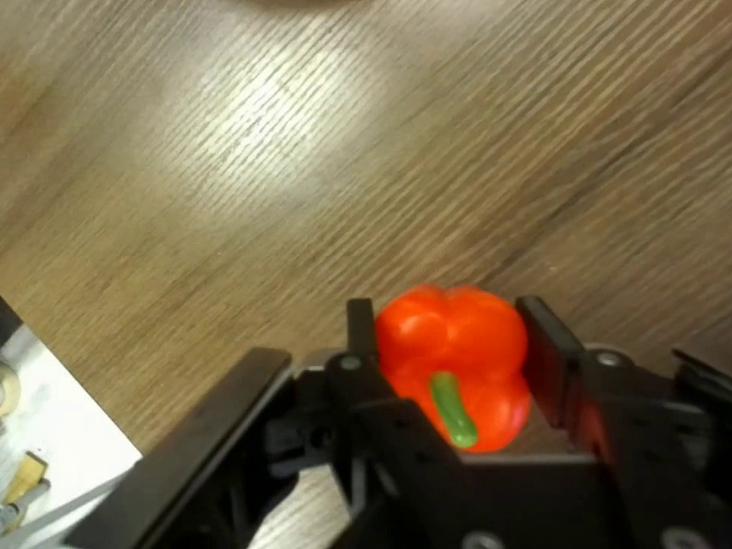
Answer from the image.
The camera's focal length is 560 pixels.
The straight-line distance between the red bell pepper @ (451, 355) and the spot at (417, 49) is 0.128 m.
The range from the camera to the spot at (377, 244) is 0.234 m.
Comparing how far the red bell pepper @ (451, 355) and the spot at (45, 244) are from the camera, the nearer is the red bell pepper @ (451, 355).
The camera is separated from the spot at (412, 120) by 0.223 m.
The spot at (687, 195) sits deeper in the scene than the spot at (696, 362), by 0.086 m.
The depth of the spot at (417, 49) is 0.218 m.
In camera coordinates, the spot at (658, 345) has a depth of 0.223 m.
